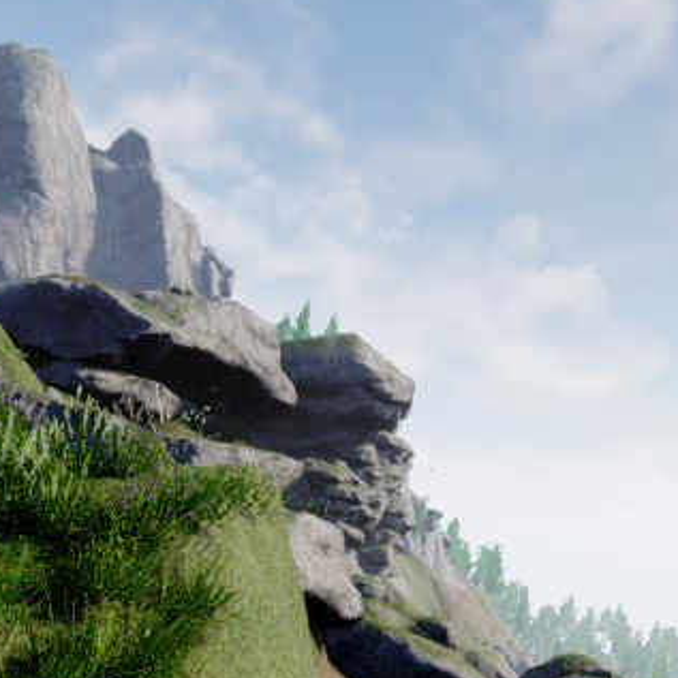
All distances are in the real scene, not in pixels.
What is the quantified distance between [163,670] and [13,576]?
1505mm

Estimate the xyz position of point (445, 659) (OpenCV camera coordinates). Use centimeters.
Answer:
(367, 1103, 2168)

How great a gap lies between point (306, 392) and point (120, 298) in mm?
23533

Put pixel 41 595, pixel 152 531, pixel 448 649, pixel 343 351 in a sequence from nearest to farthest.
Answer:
pixel 41 595 < pixel 152 531 < pixel 448 649 < pixel 343 351

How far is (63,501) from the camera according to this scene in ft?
21.3

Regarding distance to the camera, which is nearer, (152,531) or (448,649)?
(152,531)

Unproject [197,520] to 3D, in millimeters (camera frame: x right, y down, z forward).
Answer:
(-1778, 2350, 8508)

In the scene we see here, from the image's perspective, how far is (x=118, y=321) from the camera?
5232cm

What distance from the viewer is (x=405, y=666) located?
21170 millimetres

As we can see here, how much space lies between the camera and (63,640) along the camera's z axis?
5.12 metres

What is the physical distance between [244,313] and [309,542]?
50990 mm

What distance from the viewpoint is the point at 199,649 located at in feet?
21.2

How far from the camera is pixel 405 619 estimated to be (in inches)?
951

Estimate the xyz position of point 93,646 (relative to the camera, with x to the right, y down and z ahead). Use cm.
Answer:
(-184, 232, 490)

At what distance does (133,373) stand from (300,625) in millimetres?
45002

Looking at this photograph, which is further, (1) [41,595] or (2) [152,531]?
(2) [152,531]

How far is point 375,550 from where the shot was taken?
74.1 metres

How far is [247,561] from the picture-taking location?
932 centimetres

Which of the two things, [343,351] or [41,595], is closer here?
[41,595]

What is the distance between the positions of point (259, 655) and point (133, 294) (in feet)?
181

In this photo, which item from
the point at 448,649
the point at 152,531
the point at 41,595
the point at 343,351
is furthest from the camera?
the point at 343,351

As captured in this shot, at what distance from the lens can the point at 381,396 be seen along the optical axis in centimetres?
7292

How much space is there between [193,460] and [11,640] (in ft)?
161
